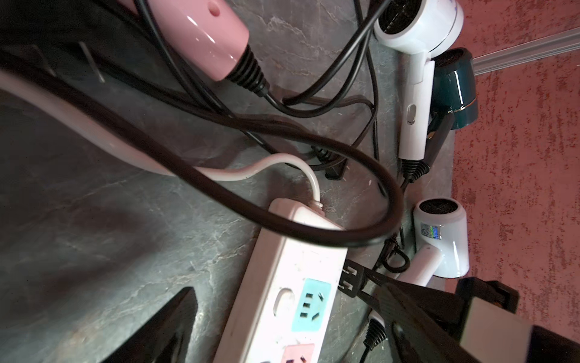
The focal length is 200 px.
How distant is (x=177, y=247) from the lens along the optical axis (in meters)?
0.119

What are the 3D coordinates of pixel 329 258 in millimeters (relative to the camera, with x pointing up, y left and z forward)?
(-59, -33, 164)

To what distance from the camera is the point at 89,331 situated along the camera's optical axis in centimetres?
9.6

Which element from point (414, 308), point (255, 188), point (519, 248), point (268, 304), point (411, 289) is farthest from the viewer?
point (519, 248)

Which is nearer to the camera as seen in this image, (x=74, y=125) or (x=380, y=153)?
(x=74, y=125)

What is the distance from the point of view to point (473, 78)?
0.324 meters

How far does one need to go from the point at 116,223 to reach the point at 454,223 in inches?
15.92

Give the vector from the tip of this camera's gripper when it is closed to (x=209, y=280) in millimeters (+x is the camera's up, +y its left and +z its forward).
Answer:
(-11, 51, 37)

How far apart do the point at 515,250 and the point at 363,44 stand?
70.2 centimetres

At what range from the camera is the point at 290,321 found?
0.140m

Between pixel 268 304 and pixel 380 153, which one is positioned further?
pixel 380 153

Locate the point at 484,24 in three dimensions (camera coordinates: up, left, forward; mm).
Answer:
(299, -403, 416)

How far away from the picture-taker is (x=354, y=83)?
22.8 cm

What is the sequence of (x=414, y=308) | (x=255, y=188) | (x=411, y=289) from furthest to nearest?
(x=411, y=289) > (x=255, y=188) > (x=414, y=308)

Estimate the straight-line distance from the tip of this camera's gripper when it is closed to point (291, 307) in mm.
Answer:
53

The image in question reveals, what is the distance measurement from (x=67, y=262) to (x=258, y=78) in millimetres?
127

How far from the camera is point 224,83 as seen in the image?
0.131m

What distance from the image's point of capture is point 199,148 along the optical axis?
0.124 meters

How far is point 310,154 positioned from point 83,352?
178mm

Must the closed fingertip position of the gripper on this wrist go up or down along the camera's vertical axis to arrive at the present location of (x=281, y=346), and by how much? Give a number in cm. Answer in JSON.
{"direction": "down", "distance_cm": 5.3}

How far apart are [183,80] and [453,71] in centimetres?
38.0

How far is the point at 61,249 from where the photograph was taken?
8.8cm

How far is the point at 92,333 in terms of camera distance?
96 mm

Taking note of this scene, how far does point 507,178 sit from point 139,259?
76.5 centimetres

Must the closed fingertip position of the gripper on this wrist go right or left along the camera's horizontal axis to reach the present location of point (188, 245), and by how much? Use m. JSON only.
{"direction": "left", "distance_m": 0.060}

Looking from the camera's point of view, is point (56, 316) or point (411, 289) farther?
point (411, 289)

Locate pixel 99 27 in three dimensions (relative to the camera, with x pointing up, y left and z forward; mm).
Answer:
(65, 85, 92)
